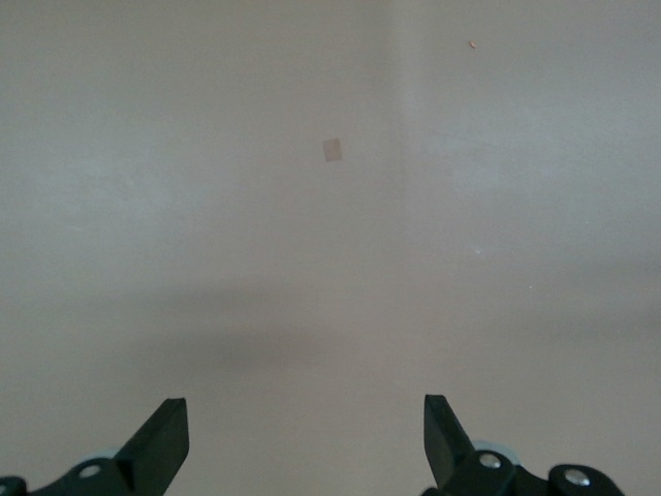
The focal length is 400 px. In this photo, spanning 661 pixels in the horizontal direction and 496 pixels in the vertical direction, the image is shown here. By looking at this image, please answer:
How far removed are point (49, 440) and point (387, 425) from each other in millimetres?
523

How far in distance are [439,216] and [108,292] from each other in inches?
19.33

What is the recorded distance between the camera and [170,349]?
1.939 feet

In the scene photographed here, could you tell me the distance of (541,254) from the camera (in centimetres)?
54.8

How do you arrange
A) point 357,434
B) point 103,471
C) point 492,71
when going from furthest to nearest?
point 357,434, point 492,71, point 103,471

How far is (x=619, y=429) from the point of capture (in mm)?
566

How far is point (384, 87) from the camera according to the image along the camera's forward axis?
0.537m

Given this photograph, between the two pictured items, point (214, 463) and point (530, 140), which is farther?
point (214, 463)

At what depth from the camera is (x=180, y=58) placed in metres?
0.548

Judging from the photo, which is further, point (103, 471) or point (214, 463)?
point (214, 463)

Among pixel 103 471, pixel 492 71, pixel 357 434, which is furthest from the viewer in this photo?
pixel 357 434

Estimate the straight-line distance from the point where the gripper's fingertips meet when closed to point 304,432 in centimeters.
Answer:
47.6

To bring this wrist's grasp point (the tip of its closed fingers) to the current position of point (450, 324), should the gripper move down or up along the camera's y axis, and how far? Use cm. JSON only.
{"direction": "down", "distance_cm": 4.0}

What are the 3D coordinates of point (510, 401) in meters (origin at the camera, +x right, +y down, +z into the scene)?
(0.254, 0.214, 0.571)

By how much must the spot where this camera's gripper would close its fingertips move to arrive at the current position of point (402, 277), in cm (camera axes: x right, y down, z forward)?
(10.6, -2.7, 39.7)

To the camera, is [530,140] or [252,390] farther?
[252,390]

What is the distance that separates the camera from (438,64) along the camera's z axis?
530 mm

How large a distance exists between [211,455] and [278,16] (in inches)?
25.20

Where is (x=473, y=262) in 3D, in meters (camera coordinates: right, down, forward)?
(0.194, 0.015, 0.554)

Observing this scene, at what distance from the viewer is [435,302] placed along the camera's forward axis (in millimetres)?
562

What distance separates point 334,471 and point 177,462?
0.526m

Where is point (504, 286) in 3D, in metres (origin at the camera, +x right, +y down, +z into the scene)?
(0.238, 0.048, 0.555)

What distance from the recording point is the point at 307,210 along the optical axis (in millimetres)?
559

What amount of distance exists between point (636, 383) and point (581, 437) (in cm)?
10.8

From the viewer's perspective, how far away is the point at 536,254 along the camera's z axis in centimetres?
54.8

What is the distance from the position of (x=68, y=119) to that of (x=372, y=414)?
0.609 meters

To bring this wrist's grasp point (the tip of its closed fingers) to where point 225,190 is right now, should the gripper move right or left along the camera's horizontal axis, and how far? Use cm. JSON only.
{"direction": "left", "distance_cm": 14.2}
